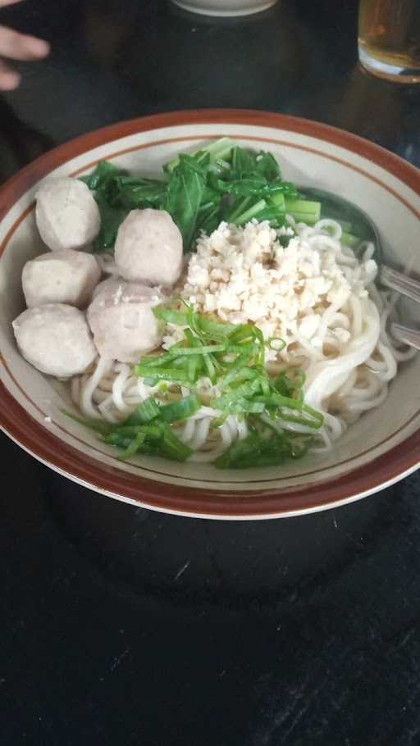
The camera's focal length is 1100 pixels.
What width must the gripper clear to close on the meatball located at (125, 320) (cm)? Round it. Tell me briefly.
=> Approximately 4 centimetres.
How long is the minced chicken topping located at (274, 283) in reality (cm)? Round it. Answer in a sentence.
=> It measures roughly 8 centimetres.
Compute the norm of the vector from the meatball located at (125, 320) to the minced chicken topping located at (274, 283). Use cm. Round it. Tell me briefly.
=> Roughly 7 centimetres in a straight line.
